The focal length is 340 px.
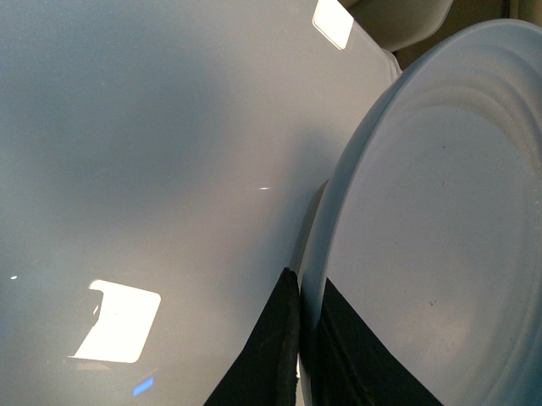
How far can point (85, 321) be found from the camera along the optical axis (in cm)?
30.3

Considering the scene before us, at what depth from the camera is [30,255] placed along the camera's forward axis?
11.09 inches

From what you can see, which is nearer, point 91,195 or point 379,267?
point 379,267

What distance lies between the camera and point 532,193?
17.7 cm

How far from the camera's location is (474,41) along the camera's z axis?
12.2cm

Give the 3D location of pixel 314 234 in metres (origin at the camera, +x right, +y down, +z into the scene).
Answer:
(0.012, 0.007, 0.091)

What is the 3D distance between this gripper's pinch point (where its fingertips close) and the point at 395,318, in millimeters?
56

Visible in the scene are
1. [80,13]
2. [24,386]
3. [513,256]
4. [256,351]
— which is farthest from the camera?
[80,13]

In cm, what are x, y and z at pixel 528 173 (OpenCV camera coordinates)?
(13.3, -1.8, 17.3)

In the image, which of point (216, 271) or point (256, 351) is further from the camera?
point (216, 271)

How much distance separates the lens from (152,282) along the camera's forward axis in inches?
13.43

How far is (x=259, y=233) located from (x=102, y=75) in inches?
9.42

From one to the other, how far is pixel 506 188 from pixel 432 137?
64mm

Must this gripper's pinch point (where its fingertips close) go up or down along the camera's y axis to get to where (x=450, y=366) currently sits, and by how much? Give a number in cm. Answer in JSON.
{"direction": "down", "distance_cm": 5.3}

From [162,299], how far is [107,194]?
0.119 meters

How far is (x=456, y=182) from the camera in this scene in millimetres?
149

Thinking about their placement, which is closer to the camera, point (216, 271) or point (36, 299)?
point (36, 299)

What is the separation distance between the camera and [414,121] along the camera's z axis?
0.129m

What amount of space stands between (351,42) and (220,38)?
24.7cm

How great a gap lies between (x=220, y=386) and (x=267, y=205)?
0.370 m

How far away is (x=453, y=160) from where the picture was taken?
0.147 m

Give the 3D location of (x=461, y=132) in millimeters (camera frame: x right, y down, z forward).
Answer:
(84, -33, 147)

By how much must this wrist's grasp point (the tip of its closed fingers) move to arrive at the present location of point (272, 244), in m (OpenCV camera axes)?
(-0.007, 0.025, 0.331)

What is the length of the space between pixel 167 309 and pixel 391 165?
0.295 m

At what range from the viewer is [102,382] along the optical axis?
30.8 cm

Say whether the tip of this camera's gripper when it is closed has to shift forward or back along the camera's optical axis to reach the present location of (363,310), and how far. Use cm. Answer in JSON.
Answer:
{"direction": "forward", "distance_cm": 2.2}

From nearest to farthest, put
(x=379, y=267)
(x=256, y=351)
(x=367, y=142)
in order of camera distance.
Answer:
(x=256, y=351) < (x=367, y=142) < (x=379, y=267)
